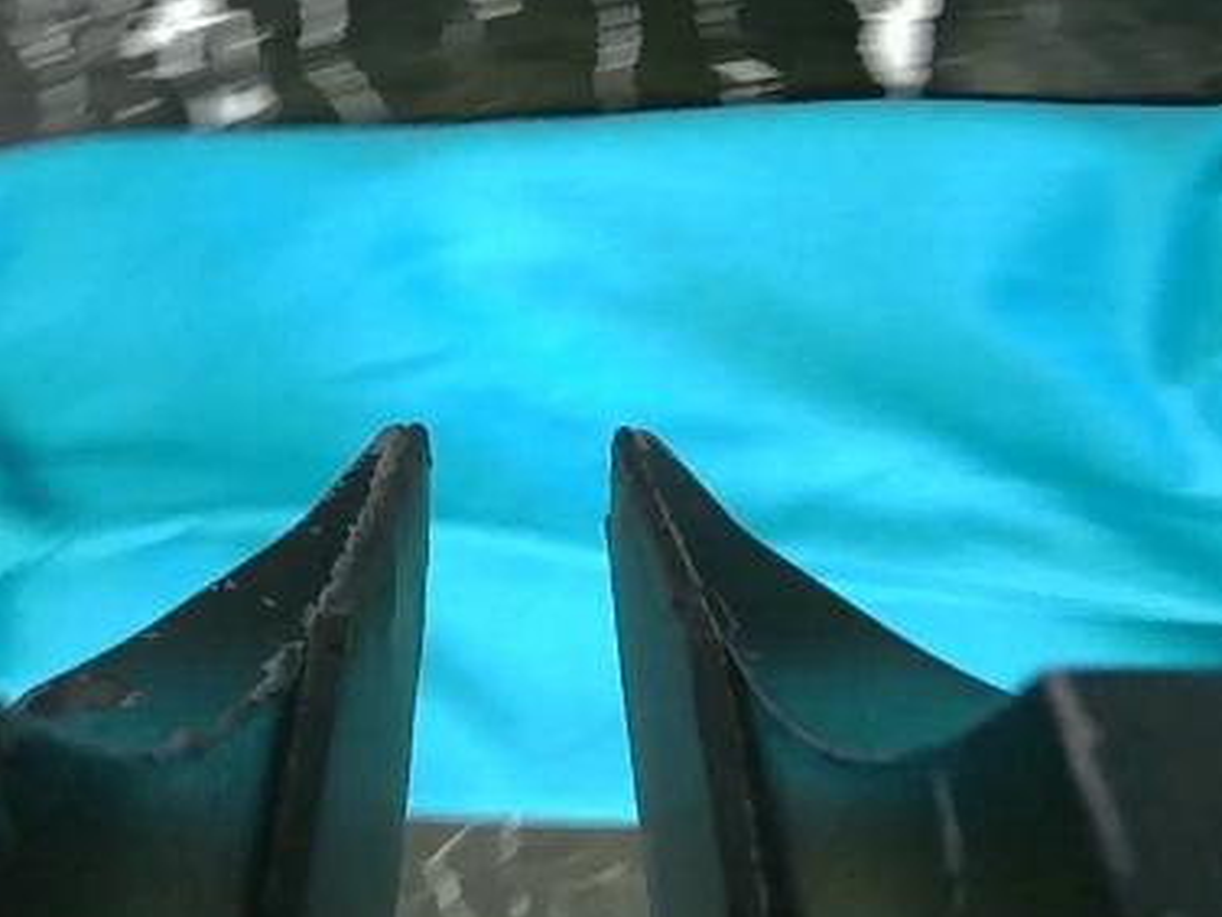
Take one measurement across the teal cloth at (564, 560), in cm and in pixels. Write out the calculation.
Actual size ≈ 19.4 cm
Edge pixels: (545, 124), (576, 816)
Size in the image = √((576 − 545)² + (816 − 124)²) = 693 px
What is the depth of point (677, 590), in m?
0.10
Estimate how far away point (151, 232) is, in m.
0.36
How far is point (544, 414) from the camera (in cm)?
33.1
